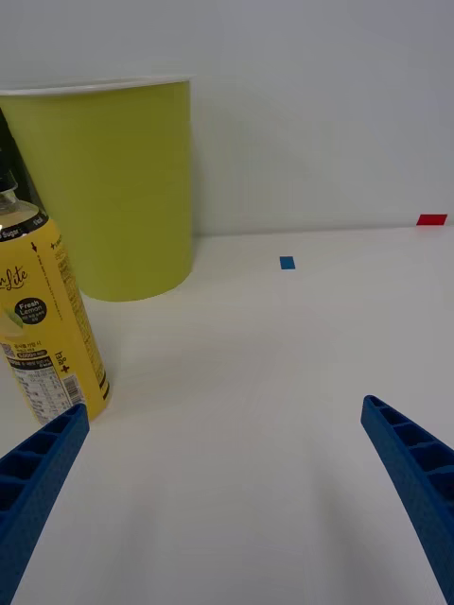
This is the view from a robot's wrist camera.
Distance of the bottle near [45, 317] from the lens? Depth: 23.9 cm.
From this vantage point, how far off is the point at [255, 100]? It's roughly 48.9 cm from the lens.
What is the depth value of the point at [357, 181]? I'd say 55.1 cm.
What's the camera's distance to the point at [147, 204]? Maybe 39.0 cm.
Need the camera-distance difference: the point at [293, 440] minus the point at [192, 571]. I'd say 6.9 cm.
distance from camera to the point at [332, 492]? 24.2 cm, roughly.
